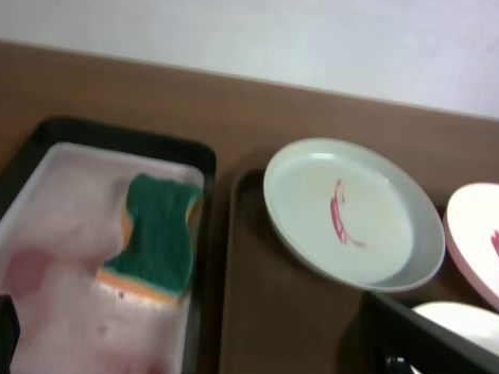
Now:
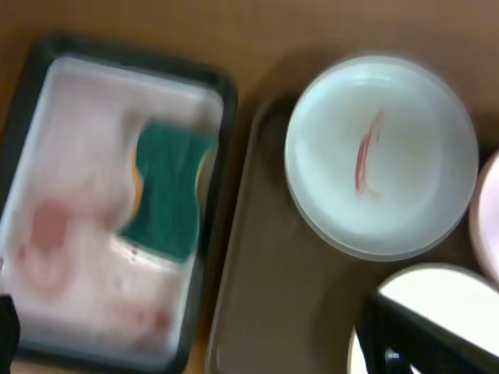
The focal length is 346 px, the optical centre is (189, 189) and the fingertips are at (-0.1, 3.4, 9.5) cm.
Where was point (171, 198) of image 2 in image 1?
[162, 232]
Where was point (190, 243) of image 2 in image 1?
[184, 274]
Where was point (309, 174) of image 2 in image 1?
[292, 226]
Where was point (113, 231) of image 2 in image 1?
[98, 270]
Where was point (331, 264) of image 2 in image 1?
[339, 307]
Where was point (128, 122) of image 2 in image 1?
[118, 187]
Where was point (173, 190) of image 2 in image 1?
[164, 226]
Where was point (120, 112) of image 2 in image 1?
[110, 179]
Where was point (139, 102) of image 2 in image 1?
[128, 173]
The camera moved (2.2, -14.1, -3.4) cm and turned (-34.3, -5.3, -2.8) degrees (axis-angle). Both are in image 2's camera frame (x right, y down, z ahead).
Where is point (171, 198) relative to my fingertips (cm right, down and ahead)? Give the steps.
Same point in image 1: (162, 232)
Lens distortion: small
With the camera's turn undone = (162, 232) rotated by (34.3, 5.3, 2.8) degrees = (197, 10)
Parallax in y = 10 - 198 = -188 px
Pixels from centre = 10 - 189 = -179 px
Depth = (focal length · move down - pixels from centre · move ahead) / parallax = (346 · (-14.1) - (-179) · (-3.4)) / (-188) = (-4878.6 - 608.6) / (-188) = -5487.2 / (-188) = 29.2 cm
Right of the camera = (x - centre x) · depth / focal length = (171 - 189) · 29.2 / 346 = -1.5 cm
Down from the camera = (y - centre y) · depth / focal length = (198 - 189) · 29.2 / 346 = 0.8 cm
Offset = (right, down, depth) - fingertips = (-1.5, 0.8, 29.2) - (-0.1, 3.4, 9.5) = (-1.4, -2.6, 19.7) cm
Between the fingers? no
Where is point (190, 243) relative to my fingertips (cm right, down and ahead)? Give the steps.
Same point in image 1: (184, 274)
Lens distortion: small
With the camera's turn undone = (184, 274) rotated by (34.3, 5.3, 2.8) degrees = (219, 60)
Parallax in y = 60 - 243 = -183 px
Pixels from centre = 60 - 189 = -129 px
Depth = (focal length · move down - pixels from centre · move ahead) / parallax = (346 · (-14.1) - (-129) · (-3.4)) / (-183) = (-4878.6 - 438.6) / (-183) = -5317.2 / (-183) = 29.1 cm
Right of the camera = (x - centre x) · depth / focal length = (190 - 189) · 29.1 / 346 = 0.1 cm
Down from the camera = (y - centre y) · depth / focal length = (243 - 189) · 29.1 / 346 = 4.5 cm
Offset = (right, down, depth) - fingertips = (0.1, 4.5, 29.1) - (-0.1, 3.4, 9.5) = (0.2, 1.1, 19.6) cm
Between the fingers? no
